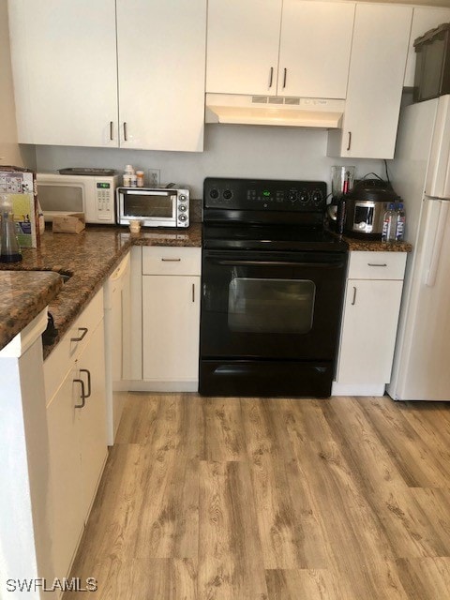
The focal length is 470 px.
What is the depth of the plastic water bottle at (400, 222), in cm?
266.2
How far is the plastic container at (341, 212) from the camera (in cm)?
280.3
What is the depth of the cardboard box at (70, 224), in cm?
254.9
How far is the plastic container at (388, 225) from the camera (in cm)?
265.8
